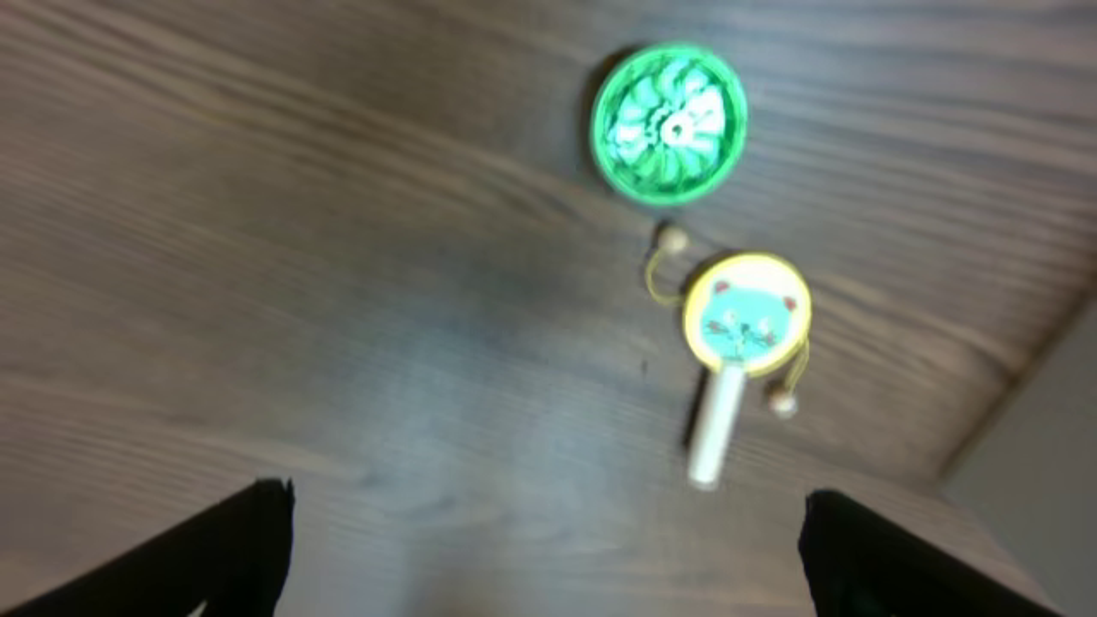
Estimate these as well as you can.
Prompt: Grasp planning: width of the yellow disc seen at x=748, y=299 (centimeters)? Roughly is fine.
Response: 5 cm.

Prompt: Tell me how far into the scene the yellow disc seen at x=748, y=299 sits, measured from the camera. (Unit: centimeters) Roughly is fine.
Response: 22 cm.

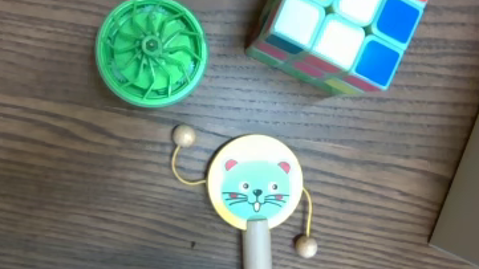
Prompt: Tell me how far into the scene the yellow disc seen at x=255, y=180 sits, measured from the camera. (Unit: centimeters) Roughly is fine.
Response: 22 cm.

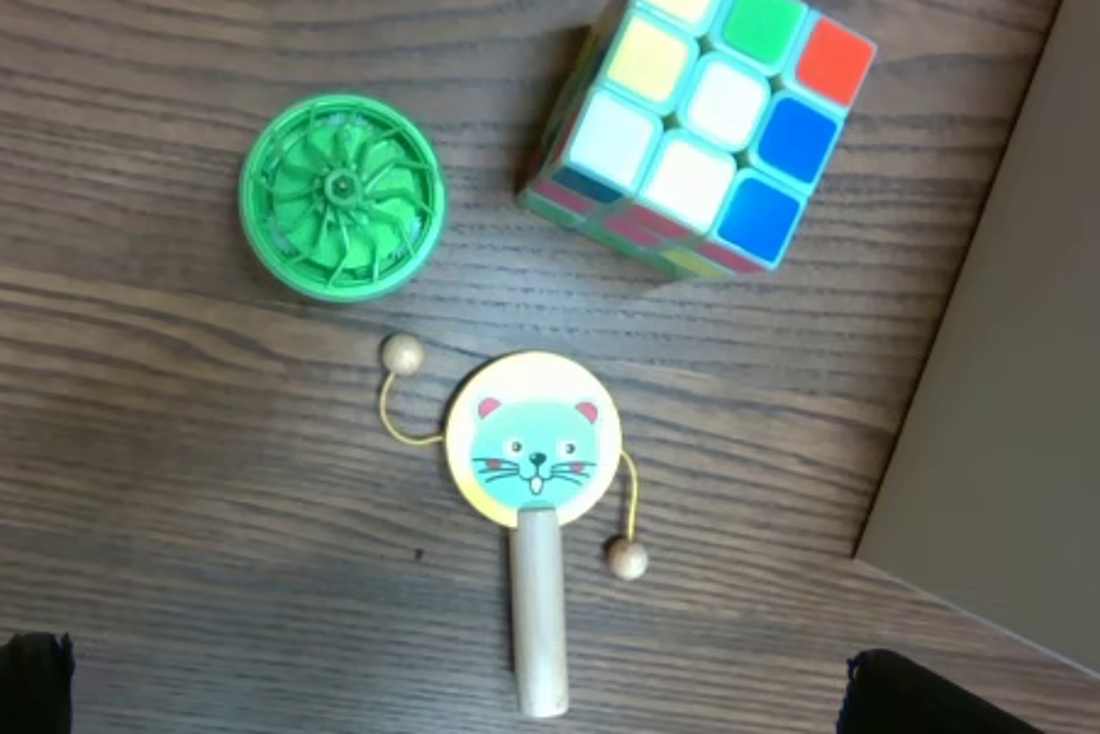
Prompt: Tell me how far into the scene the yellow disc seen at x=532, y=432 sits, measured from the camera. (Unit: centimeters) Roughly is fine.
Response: 22 cm.

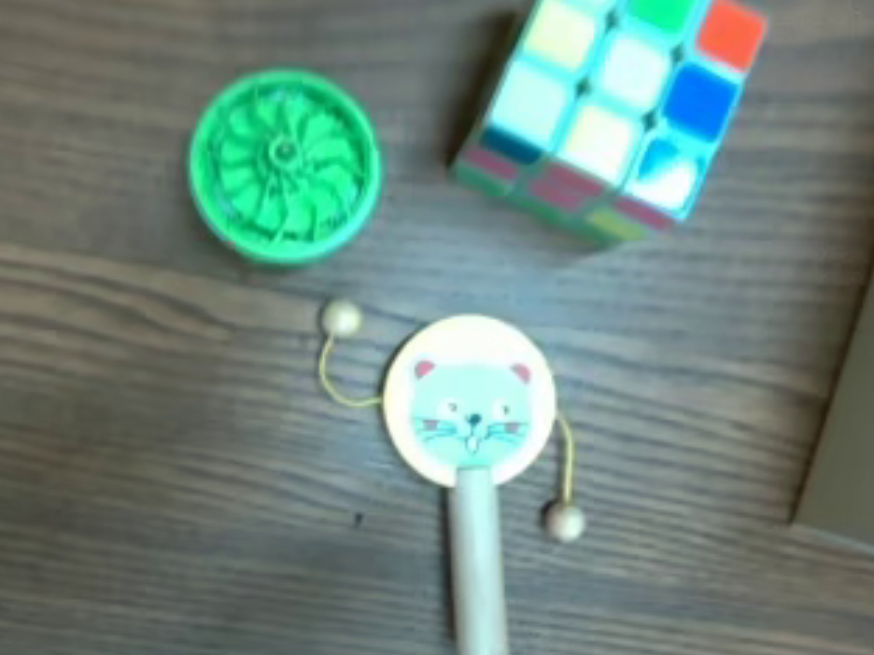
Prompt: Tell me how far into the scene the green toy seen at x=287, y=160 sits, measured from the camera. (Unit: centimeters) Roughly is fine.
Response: 24 cm.

